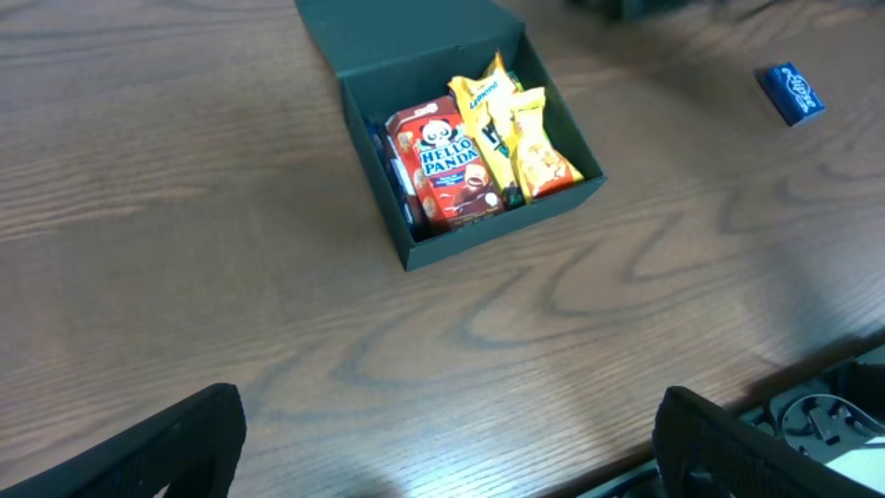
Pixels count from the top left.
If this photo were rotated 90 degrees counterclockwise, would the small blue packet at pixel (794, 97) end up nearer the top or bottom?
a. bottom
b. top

b. top

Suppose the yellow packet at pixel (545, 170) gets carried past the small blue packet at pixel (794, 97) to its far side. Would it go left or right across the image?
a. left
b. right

b. right

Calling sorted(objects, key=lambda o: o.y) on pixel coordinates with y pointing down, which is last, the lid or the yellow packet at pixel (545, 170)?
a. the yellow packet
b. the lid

a. the yellow packet

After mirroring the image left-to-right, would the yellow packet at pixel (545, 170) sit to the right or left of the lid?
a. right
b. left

b. left

